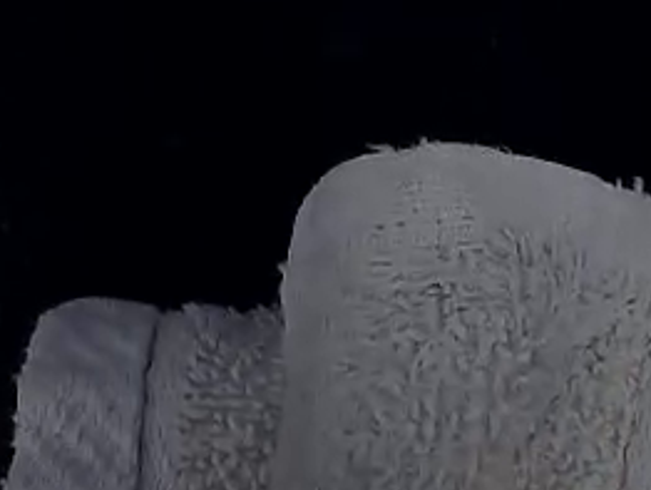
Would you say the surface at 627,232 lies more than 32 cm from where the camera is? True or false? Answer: False
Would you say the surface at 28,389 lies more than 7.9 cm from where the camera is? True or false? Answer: True
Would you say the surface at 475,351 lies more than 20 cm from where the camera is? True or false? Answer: False
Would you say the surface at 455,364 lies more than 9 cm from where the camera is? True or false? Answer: True
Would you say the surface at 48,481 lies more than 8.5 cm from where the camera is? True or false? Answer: True
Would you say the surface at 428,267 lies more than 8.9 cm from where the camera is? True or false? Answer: True
